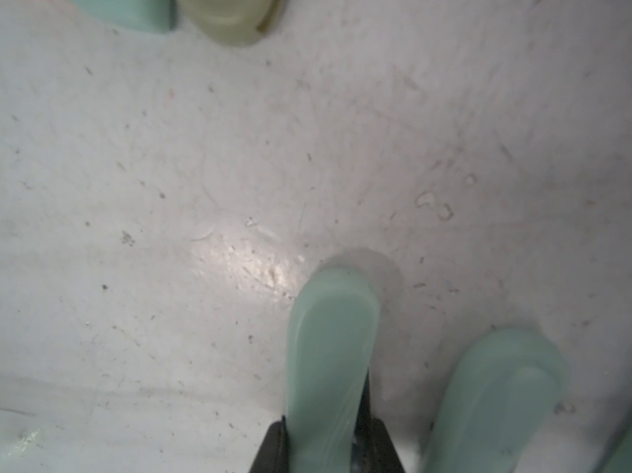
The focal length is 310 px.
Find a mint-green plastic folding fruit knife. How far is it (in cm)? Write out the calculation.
Position in the image: (330, 359)
Endpoints: (285, 399), (358, 408)
Size in the image = √((358 - 285)² + (408 - 399)²) = 74 px
Real size ≈ 1.9 cm
Depth = focal length × real size / size in the image = 310 × 1.9 / 74 = 8.0 cm
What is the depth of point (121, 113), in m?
0.076
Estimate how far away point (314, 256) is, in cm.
8.0
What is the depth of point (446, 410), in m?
0.085
